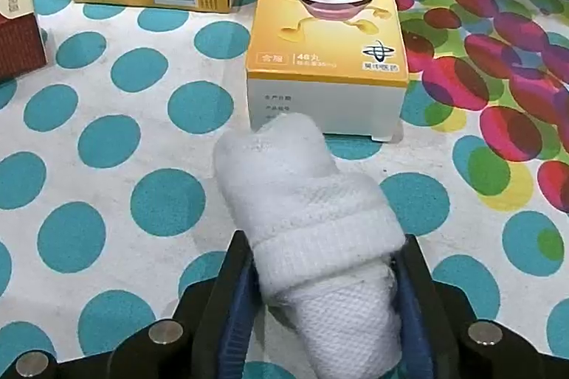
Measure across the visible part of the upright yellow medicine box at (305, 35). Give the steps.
Actual size ≈ 5.1 cm
Opposite edges: (251, 29), (403, 47)
Size in the image = √((403 - 251)² + (47 - 29)²) = 153 px
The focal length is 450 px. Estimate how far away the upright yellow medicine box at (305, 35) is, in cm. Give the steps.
Depth = focal length · actual size / size in the image = 450 · 5.1 / 153 = 15.0 cm
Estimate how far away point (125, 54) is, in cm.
17.5
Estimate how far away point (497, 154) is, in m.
0.159
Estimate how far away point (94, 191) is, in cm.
13.4
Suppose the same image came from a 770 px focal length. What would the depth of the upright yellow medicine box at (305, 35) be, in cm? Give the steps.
Depth = focal length · actual size / size in the image = 770 · 5.1 / 153 = 25.7 cm
